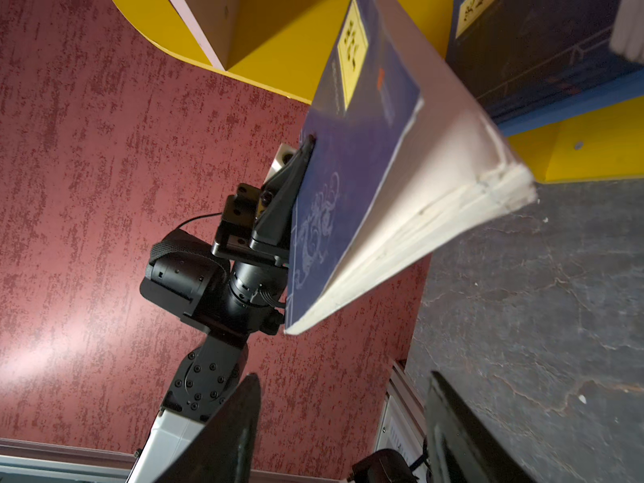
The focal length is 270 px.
Question: In the gripper's own coordinates, how far up or down is the yellow label @ (352, 44) from its approach axis?
Answer: up: 108 millimetres

Question: Project the fingertip-to-book @ (532, 52) vector onto the approach axis: how long is it?
Answer: 144 millimetres

Question: In the wrist camera image, does the gripper need to move up or down to point straight at the book @ (532, 52)?
Answer: up

Question: Compute the distance along the gripper's forward axis from the finger tips to the yellow label @ (352, 44).
Answer: 117 millimetres

Question: Identify whether the book @ (532, 52) is left or right of the gripper in the image.
Answer: right

Question: What lateral correction lines the TCP up with the yellow label @ (352, 44)?
Answer: right: 10 millimetres

